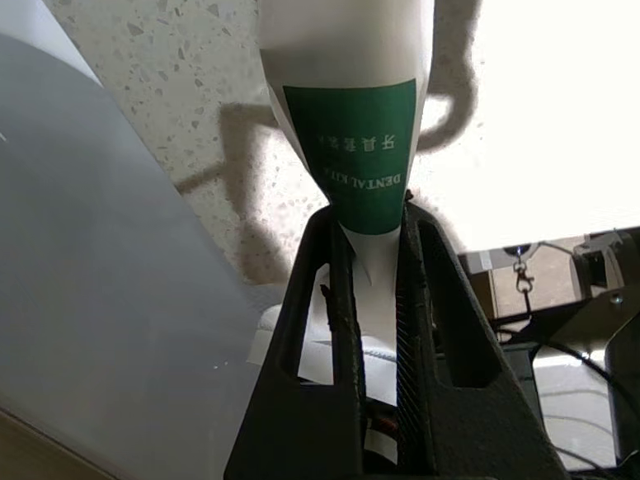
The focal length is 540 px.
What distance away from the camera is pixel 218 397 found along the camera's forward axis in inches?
57.11

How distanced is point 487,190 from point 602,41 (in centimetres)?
7.3

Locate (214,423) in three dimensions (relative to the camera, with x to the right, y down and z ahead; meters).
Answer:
(-0.281, 0.490, 1.433)

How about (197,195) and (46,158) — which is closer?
(197,195)

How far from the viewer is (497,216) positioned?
0.806ft

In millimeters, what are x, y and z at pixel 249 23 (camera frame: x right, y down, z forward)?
(-25, -76, 190)

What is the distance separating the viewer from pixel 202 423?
4.590 feet

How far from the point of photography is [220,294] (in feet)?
4.10

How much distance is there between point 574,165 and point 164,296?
3.780 feet

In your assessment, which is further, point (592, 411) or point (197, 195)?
point (592, 411)

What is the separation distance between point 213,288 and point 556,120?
1098 millimetres

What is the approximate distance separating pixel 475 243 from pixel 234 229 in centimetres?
11.8

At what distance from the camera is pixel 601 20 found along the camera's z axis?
177 millimetres

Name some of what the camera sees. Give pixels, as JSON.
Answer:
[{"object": "toothbrush pack", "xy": [346, 68]}]

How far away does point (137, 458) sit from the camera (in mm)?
1252

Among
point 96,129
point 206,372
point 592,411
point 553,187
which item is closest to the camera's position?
point 553,187

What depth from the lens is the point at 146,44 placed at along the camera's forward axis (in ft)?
0.66

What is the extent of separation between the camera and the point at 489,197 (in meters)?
0.24
